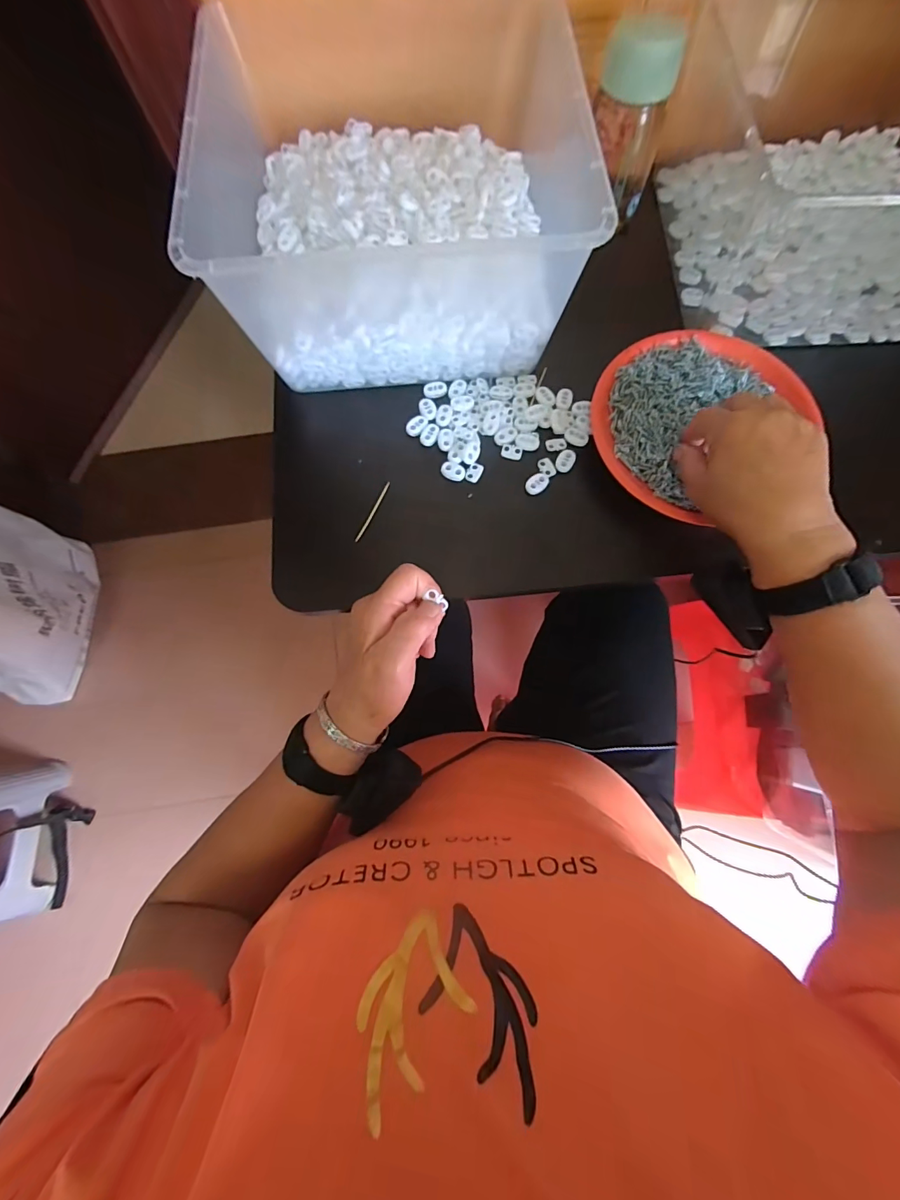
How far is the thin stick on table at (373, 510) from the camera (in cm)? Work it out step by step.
Endpoints: (390, 482), (355, 543)
True size ≈ 6.3 cm
Size in the image = √((390 − 355)² + (543 − 482)²) = 70 px
Focal length ≈ 430 px
Depth = focal length × true size / size in the image = 430 × 6.3 / 70 = 38.7 cm
